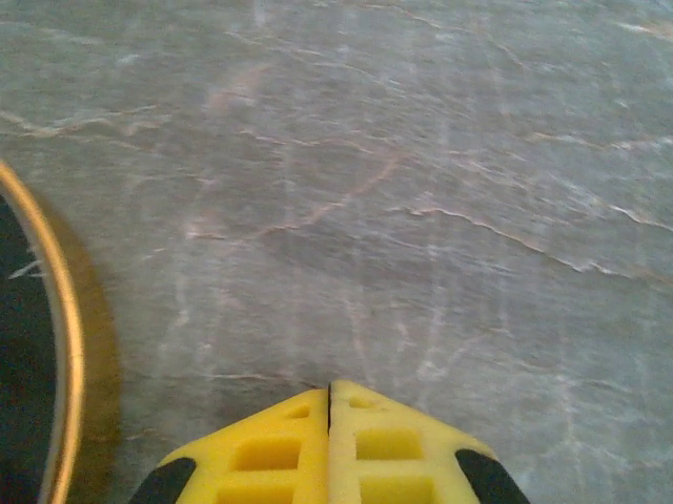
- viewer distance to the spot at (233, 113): 120 millimetres.
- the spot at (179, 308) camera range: 100 millimetres.
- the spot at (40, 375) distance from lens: 90 millimetres.
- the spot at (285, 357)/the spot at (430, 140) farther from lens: The spot at (430, 140).
